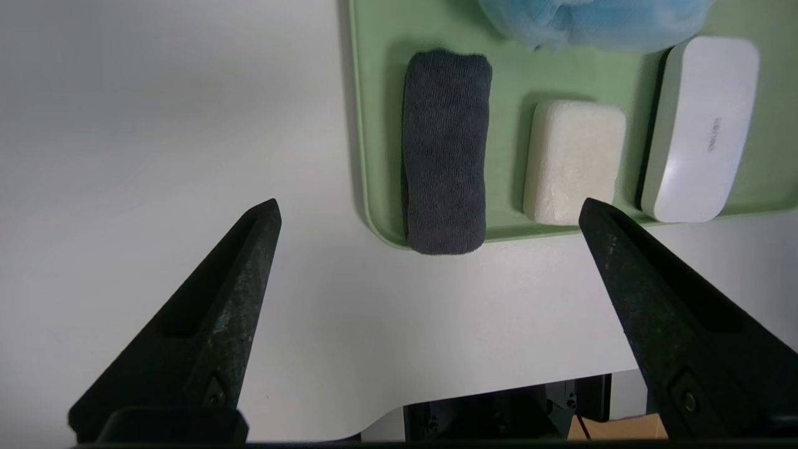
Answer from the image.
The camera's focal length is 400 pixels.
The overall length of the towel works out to 125mm.
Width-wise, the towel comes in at 52mm.
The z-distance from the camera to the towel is 243mm.
